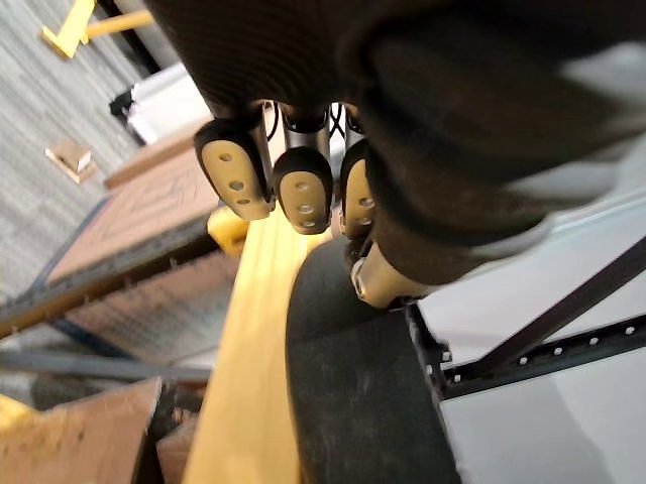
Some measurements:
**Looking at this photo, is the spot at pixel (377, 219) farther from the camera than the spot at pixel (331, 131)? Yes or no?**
no

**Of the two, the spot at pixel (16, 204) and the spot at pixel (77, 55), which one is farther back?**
spot at pixel (77, 55)

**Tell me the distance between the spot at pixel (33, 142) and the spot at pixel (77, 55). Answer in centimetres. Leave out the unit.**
43.2

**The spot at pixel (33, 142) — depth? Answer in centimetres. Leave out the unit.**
78.4

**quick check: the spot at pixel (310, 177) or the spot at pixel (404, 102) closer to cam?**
spot at pixel (404, 102)

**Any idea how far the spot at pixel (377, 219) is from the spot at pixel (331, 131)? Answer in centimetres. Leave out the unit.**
4.7

